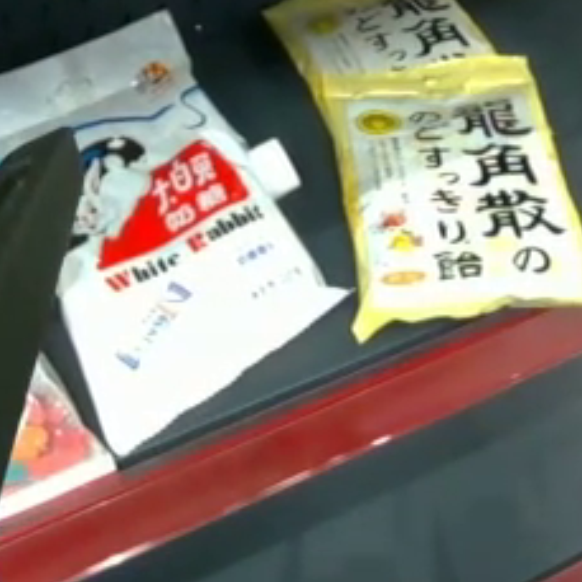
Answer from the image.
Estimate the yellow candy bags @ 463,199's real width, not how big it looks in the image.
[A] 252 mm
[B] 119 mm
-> B
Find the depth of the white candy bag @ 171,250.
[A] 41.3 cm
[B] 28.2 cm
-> A
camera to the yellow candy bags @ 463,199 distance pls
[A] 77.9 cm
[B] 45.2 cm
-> B
